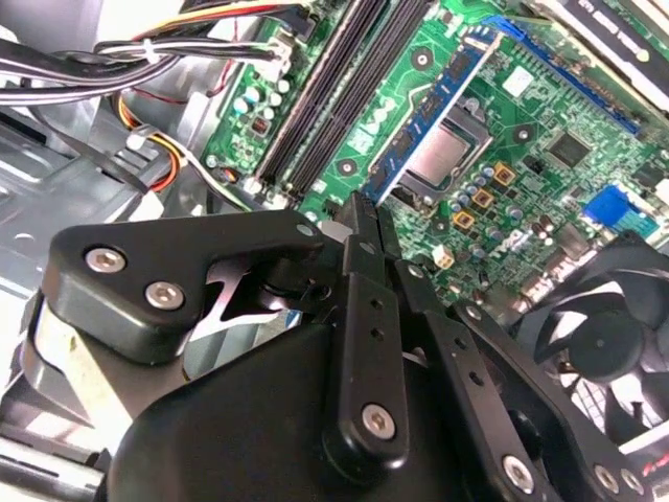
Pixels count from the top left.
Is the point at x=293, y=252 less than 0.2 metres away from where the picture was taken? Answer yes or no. yes
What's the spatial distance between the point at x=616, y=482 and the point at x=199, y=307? 0.089 metres
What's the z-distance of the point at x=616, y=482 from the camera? 0.082 metres
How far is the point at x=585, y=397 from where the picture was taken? 0.203 metres
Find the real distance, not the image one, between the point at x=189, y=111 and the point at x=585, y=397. 0.269 metres
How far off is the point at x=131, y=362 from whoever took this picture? 0.073 metres
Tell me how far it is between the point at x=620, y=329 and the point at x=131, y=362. 0.211 metres
